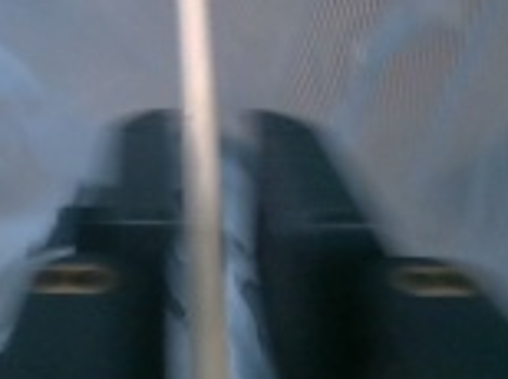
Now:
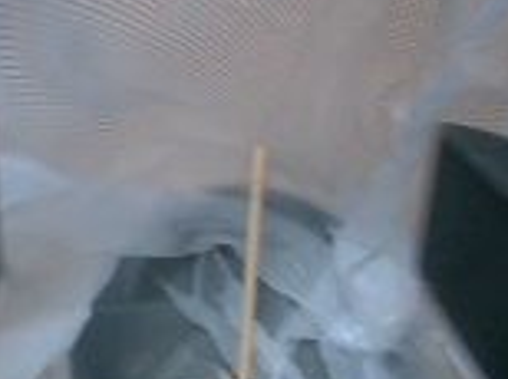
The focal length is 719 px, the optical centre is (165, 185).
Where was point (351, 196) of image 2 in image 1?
hidden
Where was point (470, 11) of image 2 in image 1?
out of view
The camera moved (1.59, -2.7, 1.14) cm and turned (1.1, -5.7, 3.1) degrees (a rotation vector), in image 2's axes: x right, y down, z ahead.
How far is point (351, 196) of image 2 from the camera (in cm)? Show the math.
Match in image 1: hidden, so can't triangulate
Depth ~ 36.4 cm
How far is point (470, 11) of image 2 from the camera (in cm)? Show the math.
Match in image 1: out of view, so can't triangulate
Depth ~ 22.7 cm
